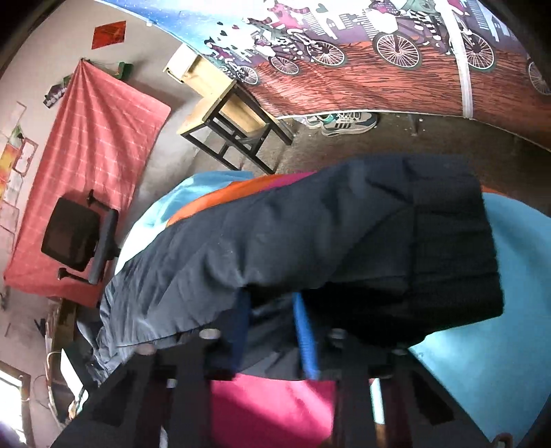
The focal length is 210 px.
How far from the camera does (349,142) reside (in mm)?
769

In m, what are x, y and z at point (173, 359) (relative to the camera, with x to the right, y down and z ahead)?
(-0.036, 0.044, 0.062)

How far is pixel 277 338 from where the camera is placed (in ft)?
0.365

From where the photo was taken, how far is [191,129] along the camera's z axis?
2.515 ft

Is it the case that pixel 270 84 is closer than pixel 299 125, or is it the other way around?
pixel 270 84

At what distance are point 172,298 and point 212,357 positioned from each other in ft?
0.306

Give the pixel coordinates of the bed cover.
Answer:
[488, 344]

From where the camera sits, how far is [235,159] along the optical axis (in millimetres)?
1245

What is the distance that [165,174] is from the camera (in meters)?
1.596

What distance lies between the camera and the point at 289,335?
0.111 m

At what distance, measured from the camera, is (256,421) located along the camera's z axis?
0.397ft

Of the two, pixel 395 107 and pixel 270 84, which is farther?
pixel 270 84

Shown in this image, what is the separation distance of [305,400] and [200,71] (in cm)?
122.1

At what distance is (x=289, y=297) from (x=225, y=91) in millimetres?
854

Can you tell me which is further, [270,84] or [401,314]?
[270,84]

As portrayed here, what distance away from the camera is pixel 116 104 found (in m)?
1.093

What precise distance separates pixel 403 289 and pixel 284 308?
65 mm

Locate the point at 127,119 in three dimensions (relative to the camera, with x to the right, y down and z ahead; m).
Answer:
(-1.166, -0.969, 1.213)
